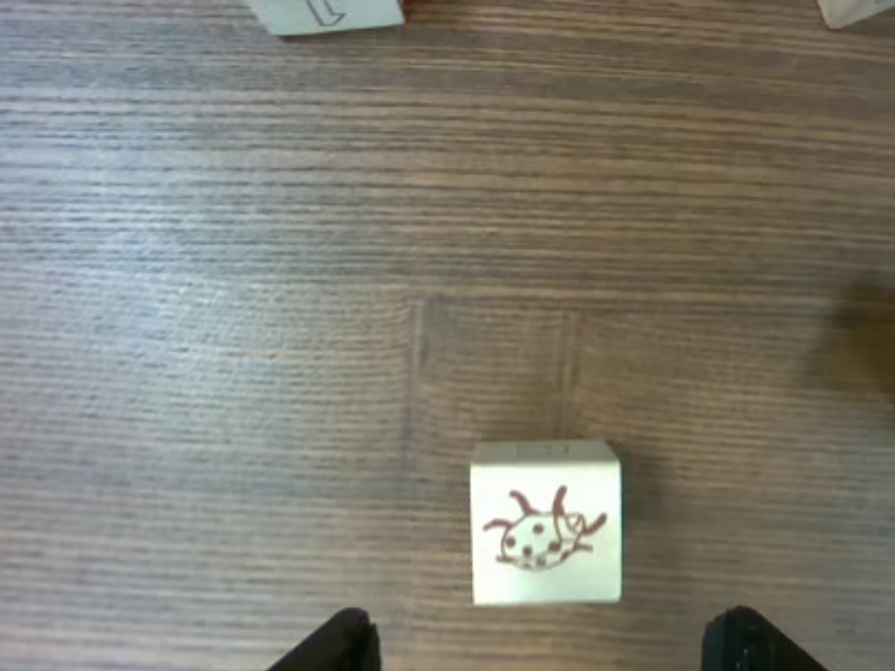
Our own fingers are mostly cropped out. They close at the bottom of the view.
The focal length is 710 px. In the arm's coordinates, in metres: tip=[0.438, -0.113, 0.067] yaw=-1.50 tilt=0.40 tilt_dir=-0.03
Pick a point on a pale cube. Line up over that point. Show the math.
Pale cube: pixel (543, 484)
Spot straight below the gripper: (540, 549)
Offset right in the image: about 0.001 m
Offset up in the image: about 0.013 m
Image right, in the arm's axes = (cos(yaw), sin(yaw)) = (cos(-1.50), sin(-1.50)) = (0.071, -0.997)
Image up, in the arm's axes = (-sin(yaw), cos(yaw)) = (0.997, 0.071)
Move = offset right * image right + offset up * image up = 0.001 * (0.071, -0.997) + 0.013 * (0.997, 0.071) = (0.013, 0.000) m
Goal = tip + move = (0.438, -0.113) + (0.013, 0.000) = (0.451, -0.113) m
Length of the move = sqrt(0.013^2 + 0.000^2) = 0.013 m
Lined up to begin with (within 0.02 m)? 0.013 < 0.02, so yes
